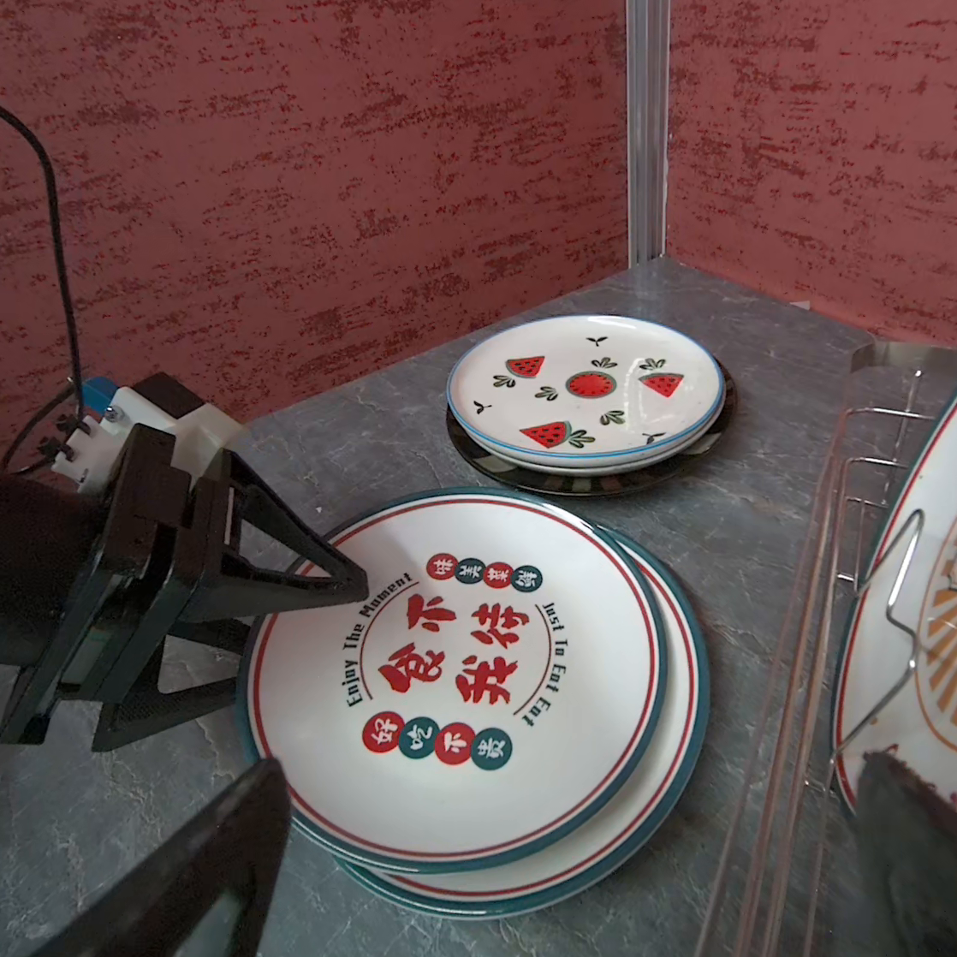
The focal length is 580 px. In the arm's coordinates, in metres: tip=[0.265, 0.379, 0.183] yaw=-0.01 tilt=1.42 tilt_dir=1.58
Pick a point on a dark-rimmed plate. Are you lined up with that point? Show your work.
Dark-rimmed plate: pixel (552, 485)
Going straight down, the gripper lands: below the picture
Error right in the picture ≈ -0.017 m
Error up in the picture ≈ 0.254 m
Picture right, in the arm's axes = (cos(yaw), sin(yaw)) = (cos(-0.01), sin(-0.01)) = (1.000, -0.010)
Picture up, in the arm's axes = (-sin(yaw), cos(yaw)) = (0.010, 1.000)
Move = error right × picture right + error up × picture up = -0.017 × (1.000, -0.010) + 0.254 × (0.010, 1.000) = (-0.014, 0.254) m
Goal = tip + move = (0.265, 0.379) + (-0.014, 0.254) = (0.251, 0.633) m
Distance to move = √((-0.014)² + 0.254²) = 0.254 m
Lined up (within 0.02 m)? 0.254 ≥ 0.02, so no
